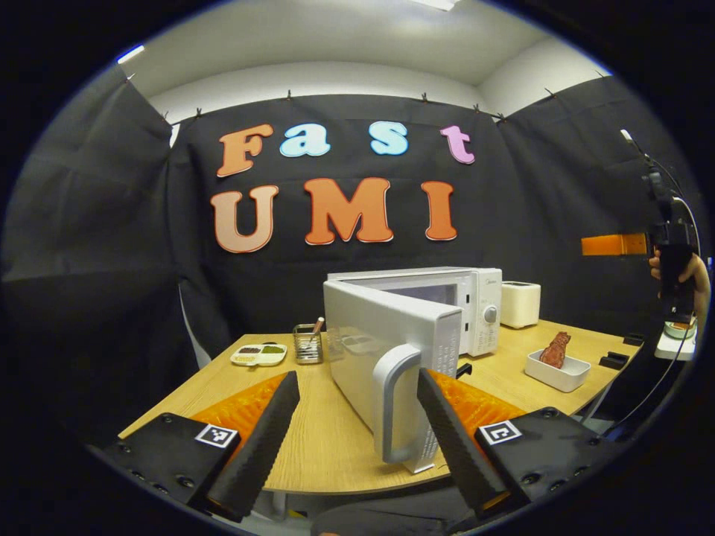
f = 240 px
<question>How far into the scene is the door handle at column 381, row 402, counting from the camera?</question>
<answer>~16.7cm.</answer>
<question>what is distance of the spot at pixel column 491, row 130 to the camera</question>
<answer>~103.2cm.</answer>
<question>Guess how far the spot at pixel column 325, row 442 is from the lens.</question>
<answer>~27.2cm.</answer>
